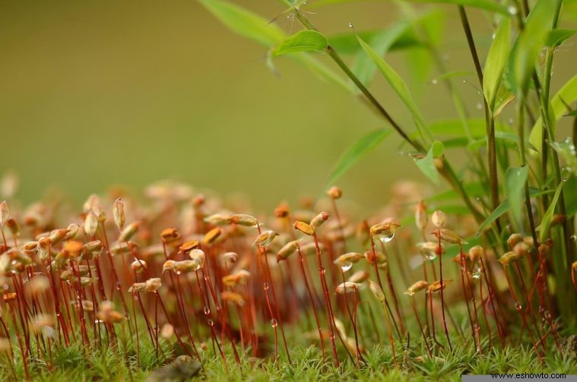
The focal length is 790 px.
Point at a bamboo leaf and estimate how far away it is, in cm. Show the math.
Location: (396, 85)
Edges: (359, 37), (439, 142)
Size in the image = sqrt((439 - 359)^2 + (142 - 37)^2) = 132 px
Physical size: about 1.9 cm
Distance from the camera = focal length * physical size / size in the image = 790 * 1.9 / 132 = 11.4 cm
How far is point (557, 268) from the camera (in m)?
0.12
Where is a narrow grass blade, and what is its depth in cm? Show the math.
Location: (357, 153)
Edges: (328, 181), (384, 129)
Size in the image = sqrt((384 - 328)^2 + (181 - 129)^2) = 76 px
Physical size: about 1.2 cm
Distance from the camera = focal length * physical size / size in the image = 790 * 1.2 / 76 = 12.5 cm
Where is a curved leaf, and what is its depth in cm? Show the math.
Location: (496, 61)
Edges: (489, 106), (506, 18)
Size in the image = sqrt((506 - 489)^2 + (106 - 18)^2) = 90 px
Physical size: about 1.2 cm
Distance from the camera = focal length * physical size / size in the image = 790 * 1.2 / 90 = 10.5 cm
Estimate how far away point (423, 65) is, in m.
0.17
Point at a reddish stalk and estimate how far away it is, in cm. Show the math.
Location: (442, 286)
Edges: (439, 228), (449, 348)
Size in the image = sqrt((449 - 439)^2 + (348 - 228)^2) = 120 px
Physical size: about 1.7 cm
Distance from the camera = focal length * physical size / size in the image = 790 * 1.7 / 120 = 11.2 cm
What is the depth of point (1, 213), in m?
0.12
